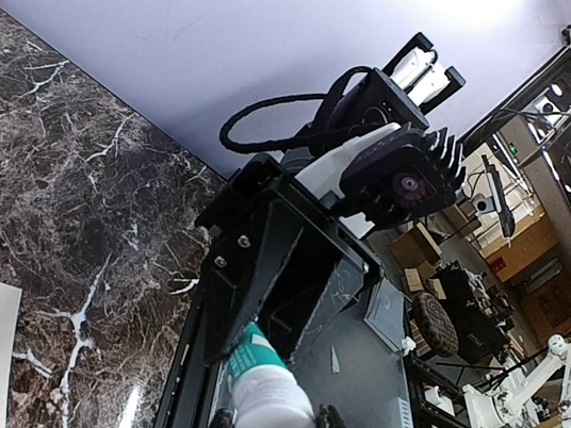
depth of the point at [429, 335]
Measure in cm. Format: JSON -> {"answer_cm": 137}
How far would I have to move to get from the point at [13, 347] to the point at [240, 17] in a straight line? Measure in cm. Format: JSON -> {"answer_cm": 61}
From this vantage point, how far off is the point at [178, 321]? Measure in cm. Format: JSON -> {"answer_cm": 40}
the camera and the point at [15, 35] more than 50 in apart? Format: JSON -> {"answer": false}
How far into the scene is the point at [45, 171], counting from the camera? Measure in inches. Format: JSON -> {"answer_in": 15}
